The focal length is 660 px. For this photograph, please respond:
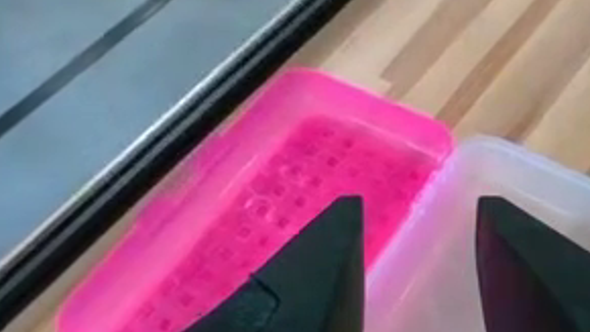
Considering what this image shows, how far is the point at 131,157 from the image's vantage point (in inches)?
17.66

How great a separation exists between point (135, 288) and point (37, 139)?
1601 millimetres

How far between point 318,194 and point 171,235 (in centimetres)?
9.5

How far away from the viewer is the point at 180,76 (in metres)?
1.89

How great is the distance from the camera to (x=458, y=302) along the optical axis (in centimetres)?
35.1

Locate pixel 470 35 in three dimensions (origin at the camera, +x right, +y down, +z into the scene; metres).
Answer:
(0.129, -0.095, 0.464)

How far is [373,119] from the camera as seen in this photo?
0.43 metres

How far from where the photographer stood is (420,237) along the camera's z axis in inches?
14.96

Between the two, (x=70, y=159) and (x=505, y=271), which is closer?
(x=505, y=271)

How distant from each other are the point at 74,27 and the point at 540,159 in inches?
80.27

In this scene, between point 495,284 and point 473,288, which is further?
point 473,288

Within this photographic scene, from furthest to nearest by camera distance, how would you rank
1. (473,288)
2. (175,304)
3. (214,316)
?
(175,304) > (473,288) > (214,316)

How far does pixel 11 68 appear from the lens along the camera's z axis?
2.12 metres

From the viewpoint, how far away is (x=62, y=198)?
1718 mm

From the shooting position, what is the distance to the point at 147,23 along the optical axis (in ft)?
6.85

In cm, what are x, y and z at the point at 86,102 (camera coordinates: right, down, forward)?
(-58.1, -18.1, 192.5)

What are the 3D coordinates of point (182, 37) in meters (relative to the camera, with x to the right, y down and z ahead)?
(-0.332, -0.387, 2.003)

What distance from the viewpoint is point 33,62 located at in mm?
2109

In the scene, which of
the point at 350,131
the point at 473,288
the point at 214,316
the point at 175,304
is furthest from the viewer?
the point at 350,131

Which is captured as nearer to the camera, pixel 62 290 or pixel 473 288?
pixel 473 288

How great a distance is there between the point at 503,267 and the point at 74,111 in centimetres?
195.0

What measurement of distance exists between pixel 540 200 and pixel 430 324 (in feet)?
0.32

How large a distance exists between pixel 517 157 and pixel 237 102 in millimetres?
201
